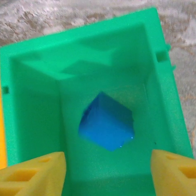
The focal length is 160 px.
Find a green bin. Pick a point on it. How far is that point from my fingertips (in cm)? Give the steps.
Where the fingertips would meet: pixel (108, 158), depth: about 9.3 cm
Green bin: pixel (32, 106), depth: about 13.1 cm
Forward = object depth - fingertip depth = 13.1 - 9.3 = 3.8 cm
Right of the fingertips: about -6.2 cm
Down from the fingertips: about -2.9 cm
Distance = sqrt(forward^2 + right^2 + down^2) = sqrt(3.8^2 + (-6.2)^2 + (-2.9)^2) = 7.8 cm
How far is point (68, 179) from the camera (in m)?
0.167
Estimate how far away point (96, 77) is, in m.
0.183
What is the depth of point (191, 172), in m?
0.071
